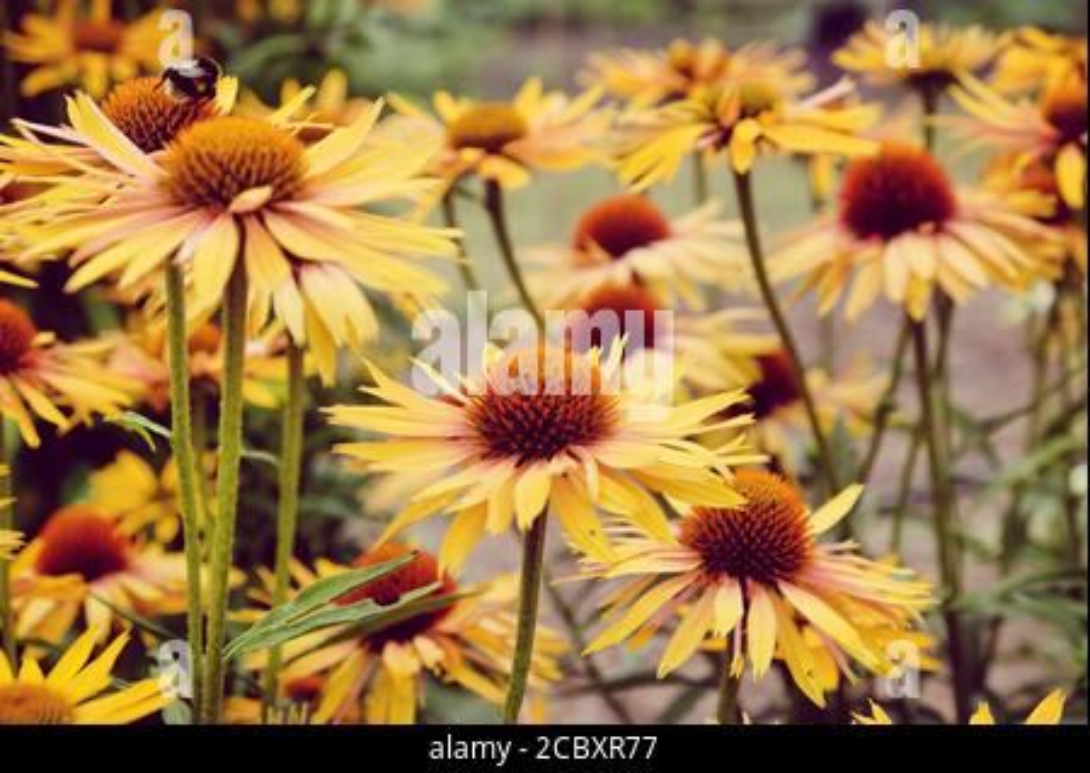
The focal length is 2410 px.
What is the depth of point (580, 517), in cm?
51.3
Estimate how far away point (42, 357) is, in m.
0.645
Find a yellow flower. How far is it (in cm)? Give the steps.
Pixel: (253, 219)
Opposite edges: (64, 185), (451, 248)
Apparent span = √((451 − 64)² + (248 − 185)²) = 392 px
Real span ≈ 8.2 cm
Distance from the camera = focal length × real span / apparent span = 2410 × 8.2 / 392 = 50.4 cm
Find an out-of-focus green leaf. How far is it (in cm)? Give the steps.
Pixel: (323, 609)
Opposite edges: (226, 650), (437, 585)
Apparent span = √((437 − 226)² + (650 − 585)²) = 221 px
Real span ≈ 4.8 cm
Distance from the camera = focal length × real span / apparent span = 2410 × 4.8 / 221 = 52.3 cm
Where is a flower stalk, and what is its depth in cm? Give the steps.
Pixel: (226, 485)
Opposite edges: (211, 723), (241, 262)
Apparent span = √((241 − 211)² + (723 − 262)²) = 462 px
Real span ≈ 9.9 cm
Distance from the camera = focal length × real span / apparent span = 2410 × 9.9 / 462 = 51.6 cm
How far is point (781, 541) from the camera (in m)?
0.570
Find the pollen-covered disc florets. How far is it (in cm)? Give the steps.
Pixel: (541, 408)
Opposite edges: (471, 420), (614, 396)
Apparent span = √((614 − 471)² + (420 − 396)²) = 145 px
Real span ≈ 3.2 cm
Distance from the camera = focal length × real span / apparent span = 2410 × 3.2 / 145 = 53.2 cm
